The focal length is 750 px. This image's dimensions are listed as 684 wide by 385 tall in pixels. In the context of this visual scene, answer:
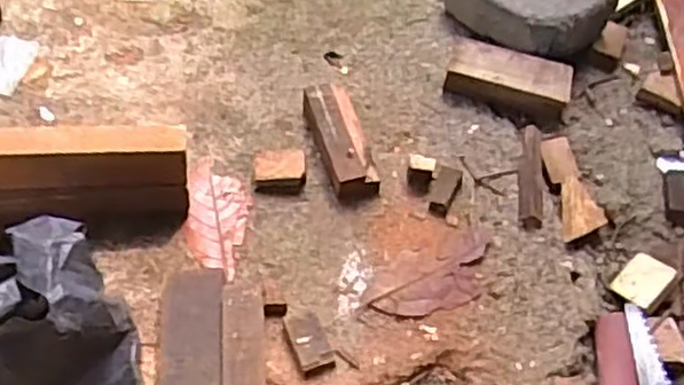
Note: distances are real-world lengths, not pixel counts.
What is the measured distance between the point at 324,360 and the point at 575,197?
1.166 feet

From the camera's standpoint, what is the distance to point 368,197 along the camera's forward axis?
0.875 m

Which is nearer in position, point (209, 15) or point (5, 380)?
point (5, 380)

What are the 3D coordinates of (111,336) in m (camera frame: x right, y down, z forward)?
(-0.202, 0.126, 0.647)

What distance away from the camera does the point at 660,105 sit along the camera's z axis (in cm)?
96.7

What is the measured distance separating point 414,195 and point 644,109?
0.335 metres

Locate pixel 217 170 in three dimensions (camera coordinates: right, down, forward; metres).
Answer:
(-0.148, -0.026, 0.884)

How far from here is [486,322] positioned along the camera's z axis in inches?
31.34

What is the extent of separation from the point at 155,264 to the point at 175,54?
1.016ft

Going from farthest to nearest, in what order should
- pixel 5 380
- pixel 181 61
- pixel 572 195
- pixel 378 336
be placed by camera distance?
1. pixel 181 61
2. pixel 572 195
3. pixel 378 336
4. pixel 5 380

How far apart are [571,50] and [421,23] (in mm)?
206

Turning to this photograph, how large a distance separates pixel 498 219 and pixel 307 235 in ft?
0.730

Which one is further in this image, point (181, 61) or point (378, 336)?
point (181, 61)

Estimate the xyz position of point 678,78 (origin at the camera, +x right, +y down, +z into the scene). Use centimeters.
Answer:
(42.1, -14.2, 95.1)

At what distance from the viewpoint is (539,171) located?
0.900 meters

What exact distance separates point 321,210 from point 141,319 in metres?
0.235

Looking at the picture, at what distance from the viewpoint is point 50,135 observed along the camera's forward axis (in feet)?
2.472

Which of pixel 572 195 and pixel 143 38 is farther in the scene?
pixel 143 38

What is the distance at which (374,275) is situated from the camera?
819mm

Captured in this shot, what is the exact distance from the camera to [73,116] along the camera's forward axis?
0.918 metres

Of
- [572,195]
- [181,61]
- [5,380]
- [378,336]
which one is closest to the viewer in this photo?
[5,380]

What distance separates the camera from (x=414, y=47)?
3.320ft

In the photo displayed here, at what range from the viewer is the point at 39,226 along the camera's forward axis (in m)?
0.695
